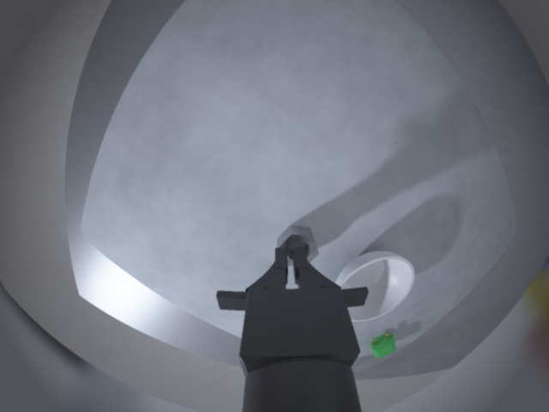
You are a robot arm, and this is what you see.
### Estimate depth: the bowl at pixel x=379, y=281. Report lengths in centimeters.
21.3

### Tell me the distance from the viewpoint to the nut at pixel x=298, y=235. Report lengths in centimeters.
17.5

### Has the spot at pixel x=343, y=200 got more than 50 centimetres of space between it and the camera?
Nope

### Say how much deeper the spot at pixel x=134, y=358 sits than the spot at pixel x=322, y=139. Report lengths in centimeters.
155.1

### How far away from the viewer does the plug at pixel x=383, y=345 sit, in centimeters?
24.9

### Is the distance from the camera to the spot at pixel x=474, y=167 greater than the distance to the spot at pixel x=177, y=299?
Nope

### Tell me the distance from the viewpoint to the spot at pixel x=435, y=76. Report lengths in centimeters.
13.6

